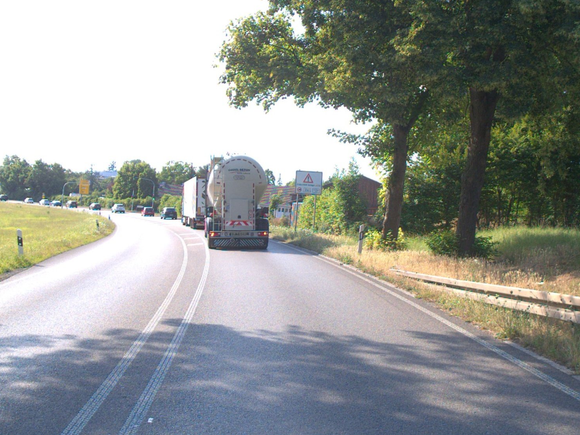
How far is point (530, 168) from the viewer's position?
30191 millimetres

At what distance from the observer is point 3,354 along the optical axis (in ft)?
22.2

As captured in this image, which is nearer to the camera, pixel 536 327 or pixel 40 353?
pixel 40 353

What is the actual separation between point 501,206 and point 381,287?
21.1 meters

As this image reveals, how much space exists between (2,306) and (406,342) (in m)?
6.51

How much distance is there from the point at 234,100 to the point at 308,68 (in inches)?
123

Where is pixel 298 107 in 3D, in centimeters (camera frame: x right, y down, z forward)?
(30, -383, 2301)

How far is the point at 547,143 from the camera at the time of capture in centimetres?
1992

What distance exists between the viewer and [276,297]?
37.7 ft

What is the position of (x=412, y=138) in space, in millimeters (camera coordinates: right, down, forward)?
(4087, -2529, 21156)

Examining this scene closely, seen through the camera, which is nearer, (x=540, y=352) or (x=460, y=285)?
(x=540, y=352)

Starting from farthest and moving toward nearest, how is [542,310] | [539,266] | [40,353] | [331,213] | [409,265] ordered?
[331,213] > [409,265] > [539,266] > [542,310] > [40,353]

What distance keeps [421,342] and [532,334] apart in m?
1.42

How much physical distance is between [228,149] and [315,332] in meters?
18.5

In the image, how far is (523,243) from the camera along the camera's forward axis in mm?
18035

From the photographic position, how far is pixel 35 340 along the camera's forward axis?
24.7ft

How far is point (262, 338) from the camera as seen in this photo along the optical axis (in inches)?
304

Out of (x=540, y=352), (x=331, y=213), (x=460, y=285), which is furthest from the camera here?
(x=331, y=213)

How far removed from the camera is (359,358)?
6.76m

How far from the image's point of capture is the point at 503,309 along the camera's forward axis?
29.7 ft

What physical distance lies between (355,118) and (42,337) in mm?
18160

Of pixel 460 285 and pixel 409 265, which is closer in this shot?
pixel 460 285

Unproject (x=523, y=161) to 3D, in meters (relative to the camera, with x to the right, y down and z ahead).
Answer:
(11.14, -2.56, 30.24)
